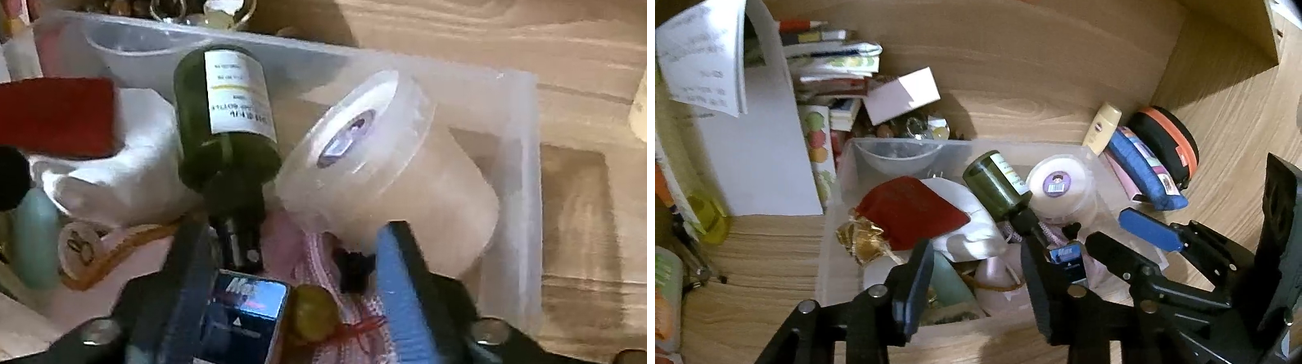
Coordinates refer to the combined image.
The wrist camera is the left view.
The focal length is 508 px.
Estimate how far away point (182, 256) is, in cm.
9.8
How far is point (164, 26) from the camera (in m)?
0.242
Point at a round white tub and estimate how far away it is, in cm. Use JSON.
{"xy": [381, 166], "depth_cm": 15.2}
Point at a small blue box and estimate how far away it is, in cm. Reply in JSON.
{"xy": [242, 331], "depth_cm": 14.1}
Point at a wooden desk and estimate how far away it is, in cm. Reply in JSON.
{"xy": [625, 292], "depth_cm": 19.0}
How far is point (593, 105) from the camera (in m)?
0.300
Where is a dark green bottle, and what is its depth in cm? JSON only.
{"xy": [226, 121], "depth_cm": 18.5}
